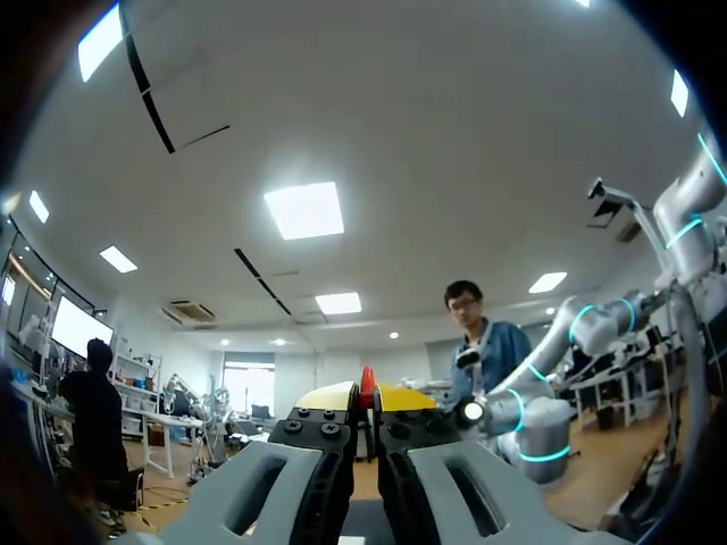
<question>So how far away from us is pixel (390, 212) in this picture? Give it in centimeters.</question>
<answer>206.2 centimeters.</answer>
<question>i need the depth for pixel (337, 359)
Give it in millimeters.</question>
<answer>5243 millimeters.</answer>
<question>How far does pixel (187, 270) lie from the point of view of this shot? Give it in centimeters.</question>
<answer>242.4 centimeters.</answer>
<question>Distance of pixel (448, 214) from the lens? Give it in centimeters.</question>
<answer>210.9 centimeters.</answer>
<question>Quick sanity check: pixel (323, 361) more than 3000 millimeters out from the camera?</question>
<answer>Yes.</answer>
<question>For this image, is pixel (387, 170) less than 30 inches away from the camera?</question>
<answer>No.</answer>
